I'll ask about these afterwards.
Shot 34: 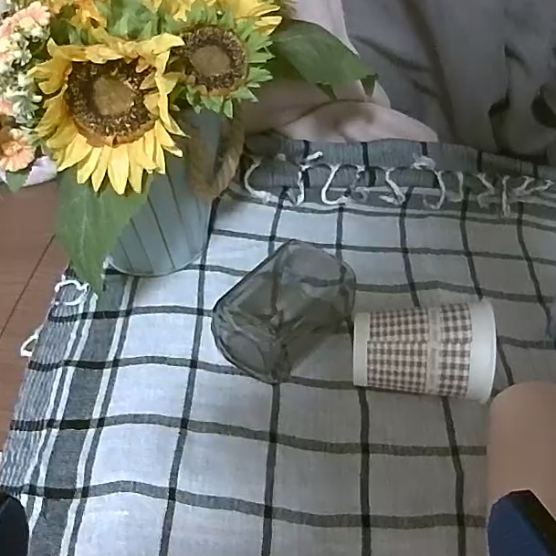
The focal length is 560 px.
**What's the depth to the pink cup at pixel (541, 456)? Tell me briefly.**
Around 279mm.

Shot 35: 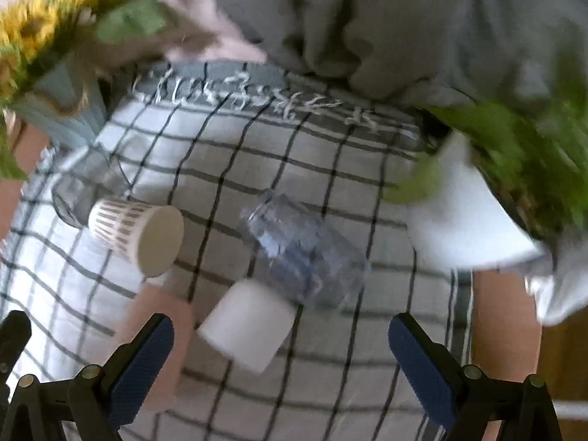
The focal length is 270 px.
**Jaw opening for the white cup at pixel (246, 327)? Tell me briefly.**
The white cup at pixel (246, 327): about 62mm.

